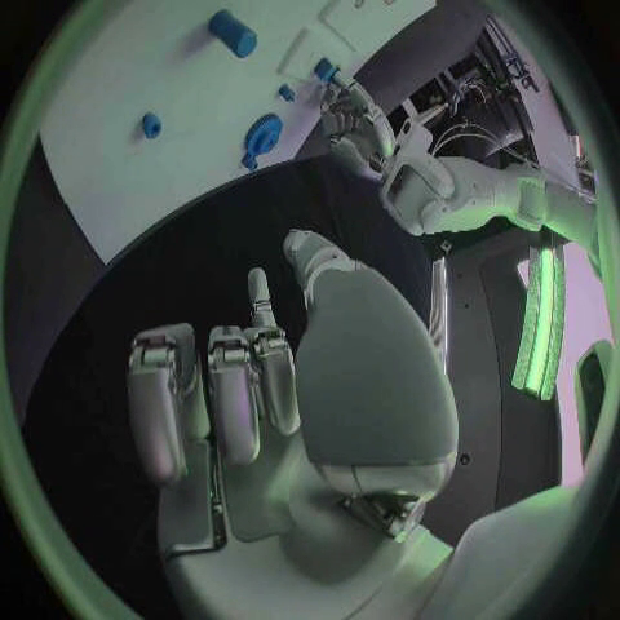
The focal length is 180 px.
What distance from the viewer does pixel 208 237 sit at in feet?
0.749

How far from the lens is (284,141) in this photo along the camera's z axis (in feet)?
0.842

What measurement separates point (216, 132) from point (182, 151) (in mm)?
41

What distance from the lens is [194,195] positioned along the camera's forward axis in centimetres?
19.6

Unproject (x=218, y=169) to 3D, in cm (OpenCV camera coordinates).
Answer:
(-12.2, -15.7, 19.6)

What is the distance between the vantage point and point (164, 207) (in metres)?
0.160

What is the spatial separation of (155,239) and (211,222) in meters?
0.086

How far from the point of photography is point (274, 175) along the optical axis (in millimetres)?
314

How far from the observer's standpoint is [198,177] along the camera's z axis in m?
0.175

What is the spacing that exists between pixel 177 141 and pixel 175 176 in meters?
0.041

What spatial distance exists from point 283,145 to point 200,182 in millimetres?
167

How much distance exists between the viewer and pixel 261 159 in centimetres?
25.9

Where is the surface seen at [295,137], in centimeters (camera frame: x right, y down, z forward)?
(-2.0, -26.1, 26.8)

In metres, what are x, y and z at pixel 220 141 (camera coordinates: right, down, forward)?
(-0.101, -0.159, 0.154)

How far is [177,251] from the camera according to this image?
19.8 centimetres

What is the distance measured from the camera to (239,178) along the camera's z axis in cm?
25.8
